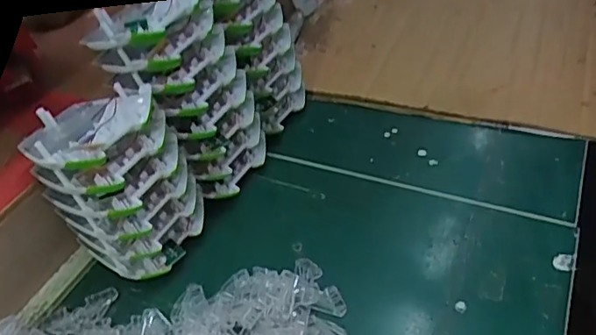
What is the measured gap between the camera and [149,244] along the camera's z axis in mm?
470

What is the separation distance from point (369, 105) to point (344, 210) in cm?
17.5

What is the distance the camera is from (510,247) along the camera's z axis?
18.52 inches

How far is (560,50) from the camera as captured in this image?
598 millimetres

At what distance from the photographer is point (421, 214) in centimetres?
50.9

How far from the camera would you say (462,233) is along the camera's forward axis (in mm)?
485

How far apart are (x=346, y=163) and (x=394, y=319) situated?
19.2cm

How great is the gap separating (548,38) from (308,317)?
36.3 cm

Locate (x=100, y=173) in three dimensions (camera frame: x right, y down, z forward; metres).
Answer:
(-0.158, 0.005, 0.428)

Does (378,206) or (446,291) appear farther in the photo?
(378,206)

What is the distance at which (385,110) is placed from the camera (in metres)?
0.646

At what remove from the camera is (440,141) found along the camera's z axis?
58.8cm

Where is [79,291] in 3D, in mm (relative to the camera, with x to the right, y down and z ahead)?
(-199, 113, 488)

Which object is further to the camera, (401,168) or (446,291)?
(401,168)

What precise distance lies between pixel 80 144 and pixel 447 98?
18.31 inches

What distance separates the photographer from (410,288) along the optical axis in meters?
0.452

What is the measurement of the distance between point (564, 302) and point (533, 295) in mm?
23

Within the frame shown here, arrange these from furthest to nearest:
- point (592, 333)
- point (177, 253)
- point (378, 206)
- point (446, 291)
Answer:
point (592, 333)
point (378, 206)
point (177, 253)
point (446, 291)

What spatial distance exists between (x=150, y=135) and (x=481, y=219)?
1.008 ft

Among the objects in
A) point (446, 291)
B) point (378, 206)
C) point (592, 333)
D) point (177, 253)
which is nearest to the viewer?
point (446, 291)

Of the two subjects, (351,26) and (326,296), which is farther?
(351,26)

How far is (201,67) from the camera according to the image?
0.502 m

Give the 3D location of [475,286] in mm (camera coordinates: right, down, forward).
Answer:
(147, 98, 443)
